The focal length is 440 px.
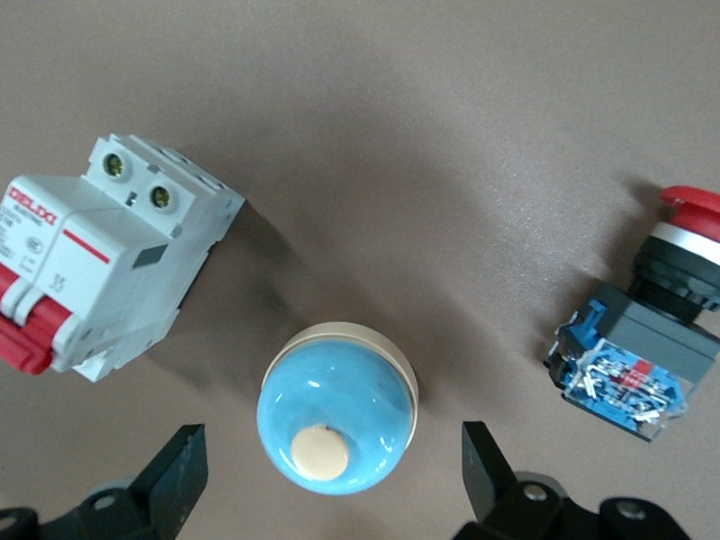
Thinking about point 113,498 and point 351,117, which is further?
point 351,117

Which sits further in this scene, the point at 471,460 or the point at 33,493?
the point at 33,493

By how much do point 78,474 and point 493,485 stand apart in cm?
20.1

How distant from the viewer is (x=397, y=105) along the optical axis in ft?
0.522

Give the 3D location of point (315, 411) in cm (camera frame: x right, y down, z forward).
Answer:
(-1.6, 4.7, 14.8)

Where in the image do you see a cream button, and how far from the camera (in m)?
[320,452], 0.146 m

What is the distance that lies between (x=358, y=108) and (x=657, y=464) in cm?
18.2

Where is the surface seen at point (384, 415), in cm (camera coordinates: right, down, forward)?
(0.7, 5.0, 15.0)

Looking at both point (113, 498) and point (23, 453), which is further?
point (23, 453)

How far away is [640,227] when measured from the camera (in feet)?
0.513

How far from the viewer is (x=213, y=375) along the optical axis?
0.190m

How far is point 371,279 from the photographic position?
173 mm

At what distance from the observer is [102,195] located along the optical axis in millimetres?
133

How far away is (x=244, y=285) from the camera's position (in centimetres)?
18.0

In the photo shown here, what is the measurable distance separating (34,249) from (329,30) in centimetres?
11.9

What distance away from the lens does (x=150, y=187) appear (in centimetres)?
13.1

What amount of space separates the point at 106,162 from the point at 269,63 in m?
0.069

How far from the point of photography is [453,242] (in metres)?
0.166

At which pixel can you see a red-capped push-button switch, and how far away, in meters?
(648, 336), 0.135 meters

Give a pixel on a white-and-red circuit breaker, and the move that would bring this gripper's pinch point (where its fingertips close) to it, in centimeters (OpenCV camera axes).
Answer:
[95, 270], offset (-6.1, -6.0, -4.9)
